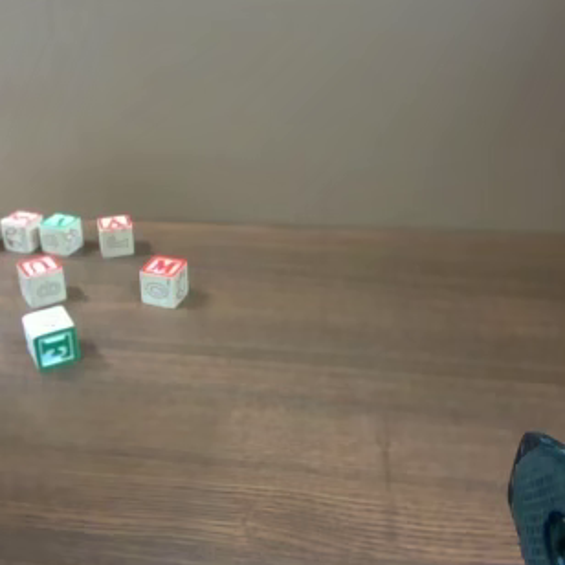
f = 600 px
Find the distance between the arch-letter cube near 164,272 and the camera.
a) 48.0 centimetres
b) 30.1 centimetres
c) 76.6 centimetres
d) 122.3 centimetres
a)
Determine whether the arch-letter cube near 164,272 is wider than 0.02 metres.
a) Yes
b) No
a)
